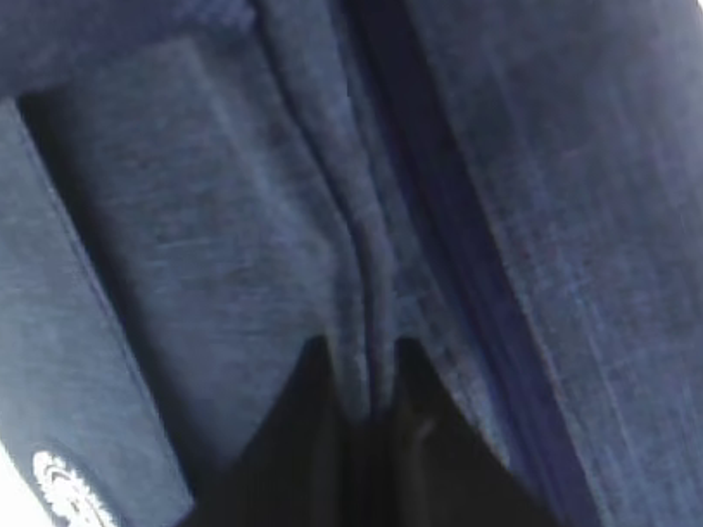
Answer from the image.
The spot at (420, 505) appears at a camera distance of 79 millimetres.
The estimated depth of the spot at (389, 465) from the camera is 90 millimetres.
For the spot at (443, 386) versus the spot at (449, 488), the deeper object is the spot at (443, 386).
A string stretched from the spot at (420, 505) to the spot at (389, 465) would measure 11 millimetres.
The spot at (289, 453) has a depth from the camera of 89 millimetres.
The spot at (448, 507) lies at roughly 79 millimetres from the camera.
Between the spot at (448, 507) and the spot at (227, 515), the distance is 20 millimetres.
